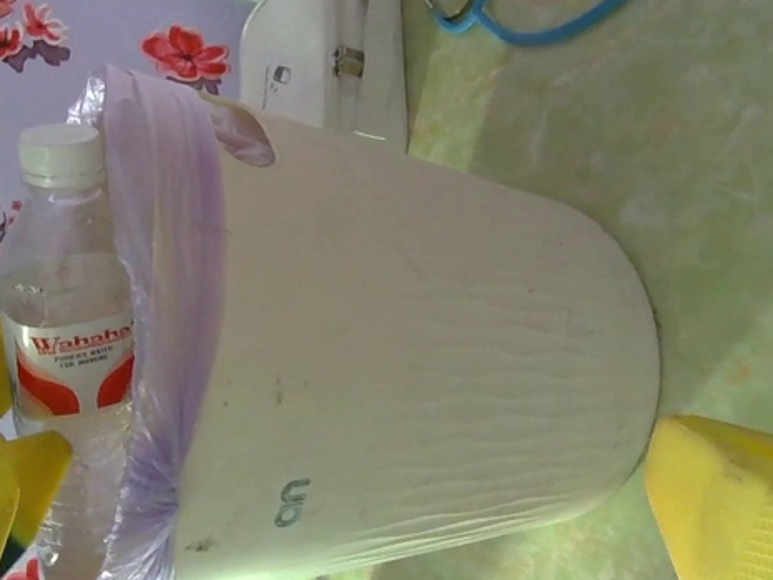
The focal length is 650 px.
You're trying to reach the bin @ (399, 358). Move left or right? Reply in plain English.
Pretty sure it's right.
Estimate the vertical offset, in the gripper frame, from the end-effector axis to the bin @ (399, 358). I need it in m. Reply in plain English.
The gripper should go 0.091 meters down.
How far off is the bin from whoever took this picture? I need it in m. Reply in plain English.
The depth is 0.255 meters.
